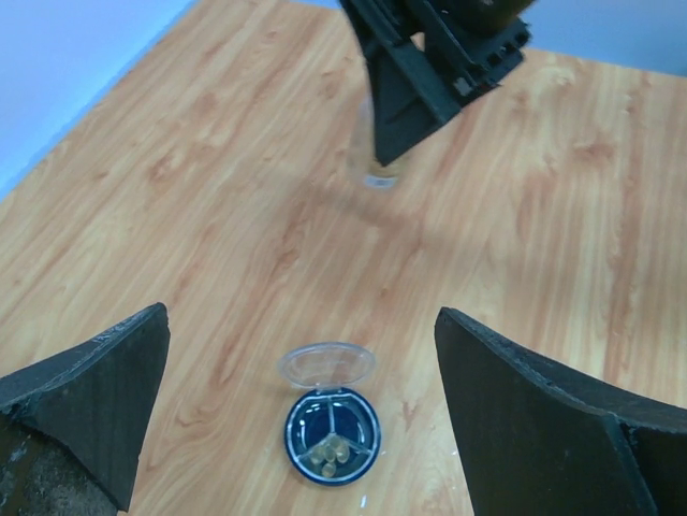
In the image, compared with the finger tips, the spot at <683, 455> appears lower.
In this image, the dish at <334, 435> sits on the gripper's right.
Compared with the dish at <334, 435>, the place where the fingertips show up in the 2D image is higher.
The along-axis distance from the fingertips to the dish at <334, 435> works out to 4.1 centimetres.
